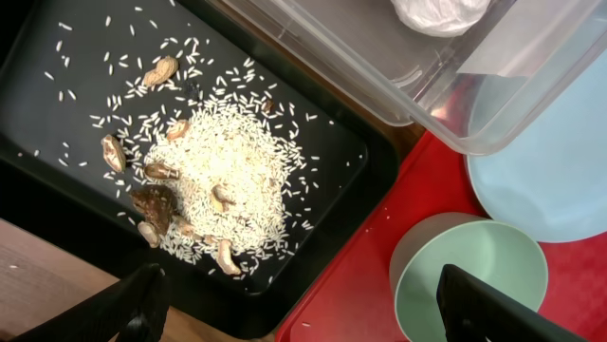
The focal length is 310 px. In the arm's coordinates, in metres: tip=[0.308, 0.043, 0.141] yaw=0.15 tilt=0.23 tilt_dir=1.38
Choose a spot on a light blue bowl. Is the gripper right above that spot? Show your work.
Light blue bowl: pixel (538, 180)
Going straight down, the gripper lands at: (288, 169)
Offset right in the picture ≈ 0.209 m
Offset up in the picture ≈ -0.009 m
Picture right, in the arm's axes = (cos(yaw), sin(yaw)) = (cos(0.15), sin(0.15)) = (0.989, 0.149)
Picture up, in the arm's axes = (-sin(yaw), cos(yaw)) = (-0.149, 0.989)
Move = offset right · picture right + offset up · picture up = 0.209 · (0.989, 0.149) + (-0.009) · (-0.149, 0.989) = (0.208, 0.022) m
Goal = tip + move = (0.308, 0.043) + (0.208, 0.022) = (0.516, 0.065) m
Distance to move = √(0.208² + 0.022²) = 0.209 m
Lined up (within 0.02 m)? 0.209 ≥ 0.02, so no
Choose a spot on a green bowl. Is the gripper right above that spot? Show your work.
Green bowl: pixel (469, 241)
Going straight down, the gripper lands at: (288, 169)
Offset right in the picture ≈ 0.157 m
Offset up in the picture ≈ -0.065 m
Picture right, in the arm's axes = (cos(yaw), sin(yaw)) = (cos(0.15), sin(0.15)) = (0.989, 0.149)
Picture up, in the arm's axes = (-sin(yaw), cos(yaw)) = (-0.149, 0.989)
Move = offset right · picture right + offset up · picture up = 0.157 · (0.989, 0.149) + (-0.065) · (-0.149, 0.989) = (0.165, -0.041) m
Goal = tip + move = (0.308, 0.043) + (0.165, -0.041) = (0.473, 0.002) m
Distance to move = √(0.165² + (-0.041)²) = 0.170 m
Lined up (within 0.02 m)? 0.170 ≥ 0.02, so no
